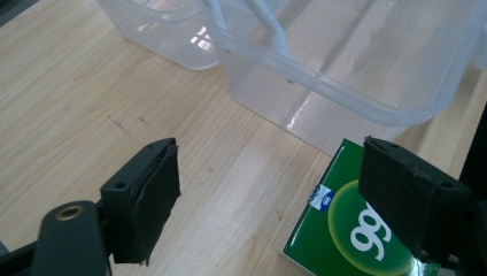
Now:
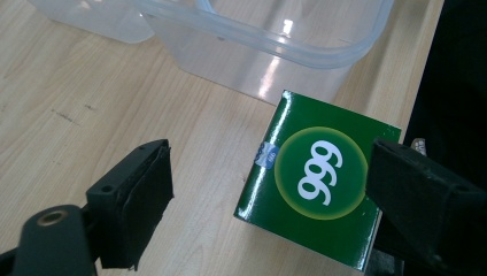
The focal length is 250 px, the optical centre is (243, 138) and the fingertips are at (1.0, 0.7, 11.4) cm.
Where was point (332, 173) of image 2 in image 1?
[387, 228]
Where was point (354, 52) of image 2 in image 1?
[414, 116]
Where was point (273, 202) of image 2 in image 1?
[324, 247]
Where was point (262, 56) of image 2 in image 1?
[319, 102]
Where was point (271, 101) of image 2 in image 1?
[316, 145]
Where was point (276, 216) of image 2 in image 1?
[325, 262]
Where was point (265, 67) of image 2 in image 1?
[320, 112]
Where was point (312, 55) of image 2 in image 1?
[373, 110]
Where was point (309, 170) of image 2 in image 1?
[363, 220]
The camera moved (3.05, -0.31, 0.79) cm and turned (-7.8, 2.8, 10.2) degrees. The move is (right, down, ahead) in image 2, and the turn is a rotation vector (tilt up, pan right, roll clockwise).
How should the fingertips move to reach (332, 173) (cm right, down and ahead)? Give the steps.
Match in image 1: (387, 228)
Lens distortion: small
Corrected for the turn = (387, 228) rotated by (7.8, -2.8, -10.2) degrees = (377, 166)
Shift in x = 377 - 332 = 45 px
Pixels from centre = 377 - 243 = 134 px
Depth = (focal length × move right - pixels from centre × move ahead) / shift = (250 × 3.05 - 134 × 0.79) / 45 = (762.5 - 105.86) / 45 = 656.64 / 45 = 14.6 cm
Right of the camera = (x - centre x) × depth / focal length = (332 - 243) × 14.6 / 250 = 5.2 cm
Down from the camera = (y - centre y) × depth / focal length = (173 - 138) × 14.6 / 250 = 2.0 cm
From the fingertips = (right, down, depth) - fingertips = (5.2, 2.0, 14.6) - (1.0, 0.7, 11.4) = (4.2, 1.3, 3.2) cm
Would the fingertips close on that exact spot? no
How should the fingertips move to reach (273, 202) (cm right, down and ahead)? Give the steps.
Match in image 1: (324, 247)
Lens distortion: small
Corrected for the turn = (324, 247) rotated by (7.8, -2.8, -10.2) degrees = (321, 194)
Shift in x = 321 - 273 = 48 px
Pixels from centre = 321 - 243 = 78 px
Depth = (focal length × move right - pixels from centre × move ahead) / shift = (250 × 3.05 - 78 × 0.79) / 48 = (762.5 - 61.62) / 48 = 700.88 / 48 = 14.6 cm
Right of the camera = (x - centre x) × depth / focal length = (273 - 243) × 14.6 / 250 = 1.8 cm
Down from the camera = (y - centre y) × depth / focal length = (202 - 138) × 14.6 / 250 = 3.7 cm
From the fingertips = (right, down, depth) - fingertips = (1.8, 3.7, 14.6) - (1.0, 0.7, 11.4) = (0.8, 3.0, 3.2) cm
Would the fingertips close on that exact spot? no
